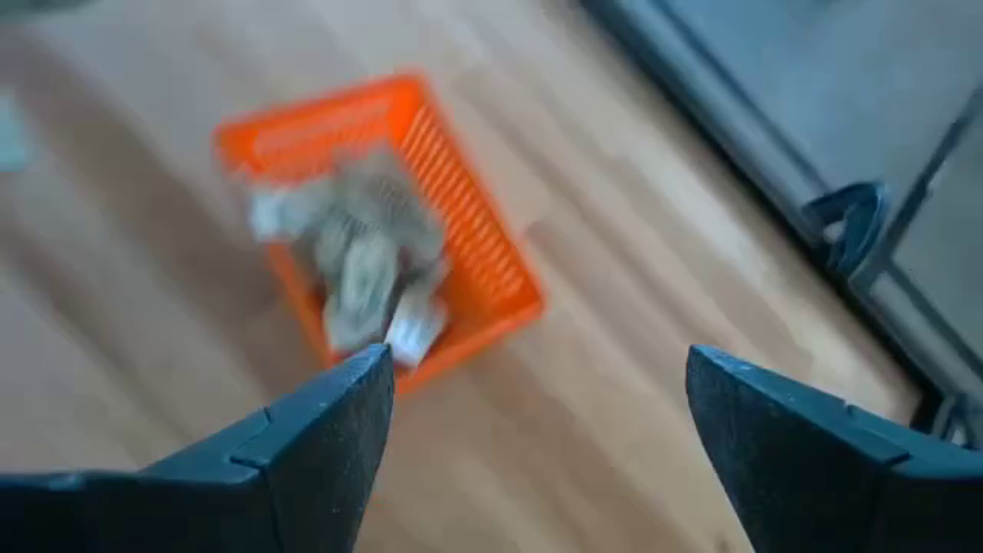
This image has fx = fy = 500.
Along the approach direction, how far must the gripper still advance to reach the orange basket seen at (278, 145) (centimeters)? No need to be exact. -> around 17 centimeters
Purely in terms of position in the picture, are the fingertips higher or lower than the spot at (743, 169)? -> lower
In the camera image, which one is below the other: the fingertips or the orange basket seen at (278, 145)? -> the fingertips
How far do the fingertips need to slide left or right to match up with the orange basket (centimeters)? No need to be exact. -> left: 13 centimeters
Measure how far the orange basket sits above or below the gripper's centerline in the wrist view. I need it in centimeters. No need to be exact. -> up: 3 centimeters
